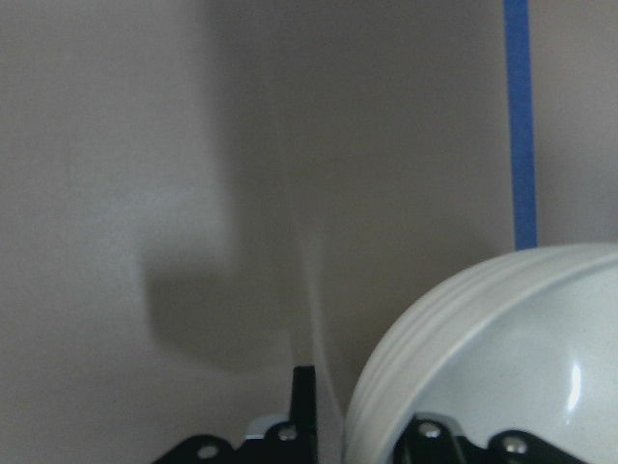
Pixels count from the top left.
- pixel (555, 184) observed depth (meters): 0.194
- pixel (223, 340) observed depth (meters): 0.179
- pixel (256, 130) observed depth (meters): 0.167
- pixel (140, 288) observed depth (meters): 0.169
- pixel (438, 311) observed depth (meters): 0.157
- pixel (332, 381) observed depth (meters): 0.190
